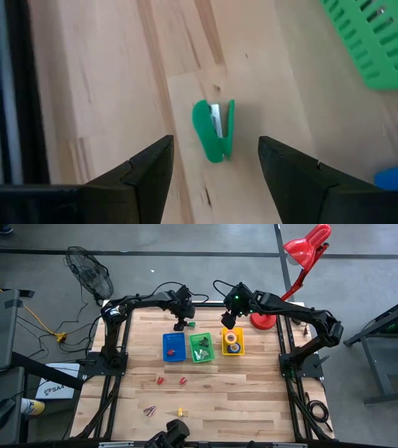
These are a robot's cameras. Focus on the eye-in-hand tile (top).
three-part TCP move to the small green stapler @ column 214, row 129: 0.002 m to the left, then 0.006 m up, then 0.013 m forward
